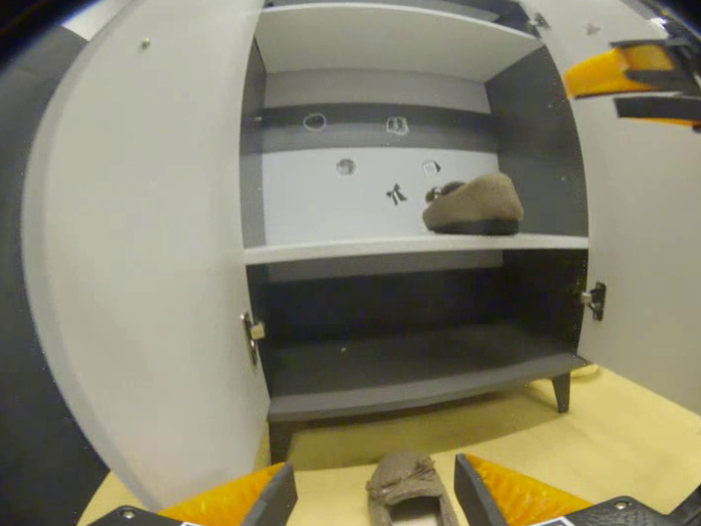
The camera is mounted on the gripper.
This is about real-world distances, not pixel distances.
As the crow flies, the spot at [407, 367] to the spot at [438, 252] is thirteen inches.
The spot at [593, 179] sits fourteen inches from the camera.
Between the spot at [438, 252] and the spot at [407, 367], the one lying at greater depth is the spot at [438, 252].
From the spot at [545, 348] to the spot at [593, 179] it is twelve inches.
